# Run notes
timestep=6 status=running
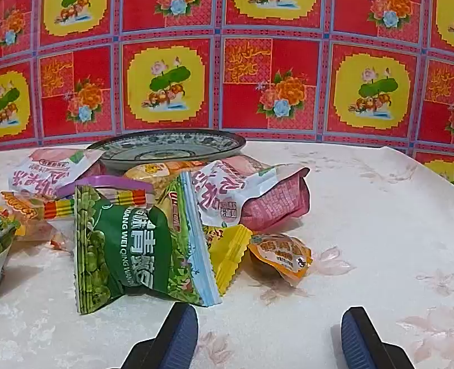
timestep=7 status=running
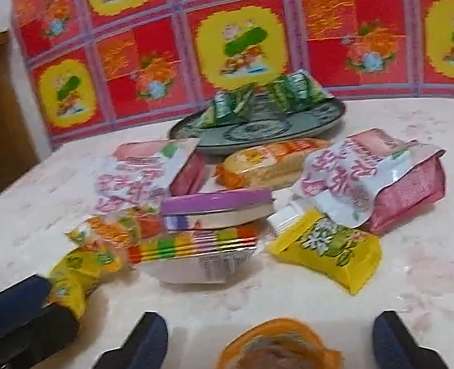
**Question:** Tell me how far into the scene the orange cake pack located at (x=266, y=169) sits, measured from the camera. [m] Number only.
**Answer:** 0.215

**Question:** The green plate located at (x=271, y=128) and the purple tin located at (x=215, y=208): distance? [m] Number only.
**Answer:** 0.199

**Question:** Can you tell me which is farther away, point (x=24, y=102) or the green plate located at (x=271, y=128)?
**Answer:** point (x=24, y=102)

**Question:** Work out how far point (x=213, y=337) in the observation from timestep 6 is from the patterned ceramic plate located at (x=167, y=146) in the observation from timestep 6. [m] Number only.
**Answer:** 0.321

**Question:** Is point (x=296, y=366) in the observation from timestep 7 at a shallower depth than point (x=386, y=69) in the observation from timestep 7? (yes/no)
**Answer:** yes

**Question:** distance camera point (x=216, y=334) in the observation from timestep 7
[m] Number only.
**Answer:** 0.130

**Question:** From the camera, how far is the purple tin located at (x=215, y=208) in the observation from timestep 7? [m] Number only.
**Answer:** 0.153

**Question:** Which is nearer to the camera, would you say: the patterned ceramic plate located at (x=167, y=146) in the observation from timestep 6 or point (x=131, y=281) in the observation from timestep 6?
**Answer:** point (x=131, y=281) in the observation from timestep 6

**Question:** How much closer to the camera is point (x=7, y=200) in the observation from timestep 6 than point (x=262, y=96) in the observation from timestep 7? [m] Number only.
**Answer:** 0.181

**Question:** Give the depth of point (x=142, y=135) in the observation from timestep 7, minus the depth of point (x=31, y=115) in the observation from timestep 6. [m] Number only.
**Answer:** -0.067

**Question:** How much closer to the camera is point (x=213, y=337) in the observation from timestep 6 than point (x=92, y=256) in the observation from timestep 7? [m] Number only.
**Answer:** 0.041

